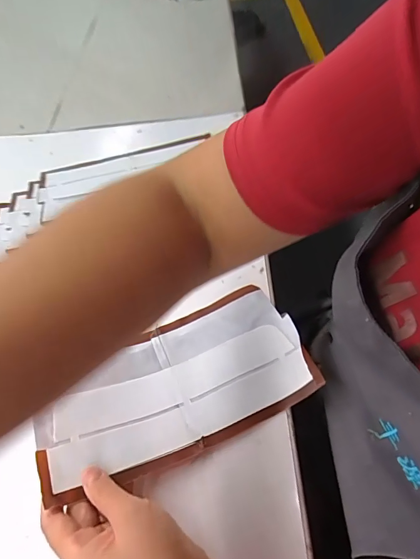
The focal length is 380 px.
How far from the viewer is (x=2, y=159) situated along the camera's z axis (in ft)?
1.893

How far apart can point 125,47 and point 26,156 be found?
39.5 cm

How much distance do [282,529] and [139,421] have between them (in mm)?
134

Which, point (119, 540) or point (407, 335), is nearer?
point (407, 335)

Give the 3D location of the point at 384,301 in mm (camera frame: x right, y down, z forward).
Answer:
(101, 12, 222)

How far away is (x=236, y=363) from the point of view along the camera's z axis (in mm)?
359

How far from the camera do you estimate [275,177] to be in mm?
200

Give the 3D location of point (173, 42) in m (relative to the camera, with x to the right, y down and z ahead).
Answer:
(-0.078, -0.508, 0.808)

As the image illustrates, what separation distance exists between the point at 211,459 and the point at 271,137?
250 mm

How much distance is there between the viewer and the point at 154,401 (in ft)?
1.093

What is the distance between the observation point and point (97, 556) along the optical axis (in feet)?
0.769

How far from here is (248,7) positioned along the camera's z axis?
2.113 meters

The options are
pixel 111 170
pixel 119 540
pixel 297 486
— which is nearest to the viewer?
pixel 119 540

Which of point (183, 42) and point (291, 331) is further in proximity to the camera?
point (183, 42)

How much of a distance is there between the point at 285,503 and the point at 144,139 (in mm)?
520

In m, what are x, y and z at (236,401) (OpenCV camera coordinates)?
(0.024, 0.107, 0.336)

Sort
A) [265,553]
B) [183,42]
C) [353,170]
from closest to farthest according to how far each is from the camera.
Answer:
[353,170] < [265,553] < [183,42]

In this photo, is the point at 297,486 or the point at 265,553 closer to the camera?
the point at 265,553

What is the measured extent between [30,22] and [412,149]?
1.098m

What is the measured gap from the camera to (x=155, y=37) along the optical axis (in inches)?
32.18

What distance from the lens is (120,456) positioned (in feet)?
0.979

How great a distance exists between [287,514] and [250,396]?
9.0 centimetres

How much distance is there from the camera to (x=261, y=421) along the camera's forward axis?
327 mm
